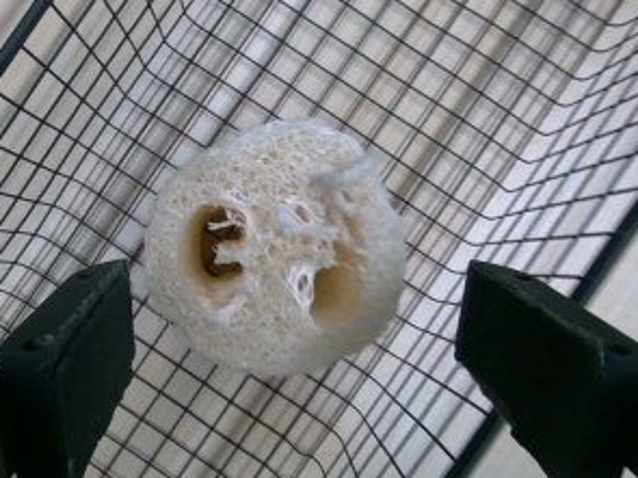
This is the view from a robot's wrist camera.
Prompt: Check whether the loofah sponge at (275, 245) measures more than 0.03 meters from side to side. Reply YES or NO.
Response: YES

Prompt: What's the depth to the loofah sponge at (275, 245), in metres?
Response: 0.106 meters

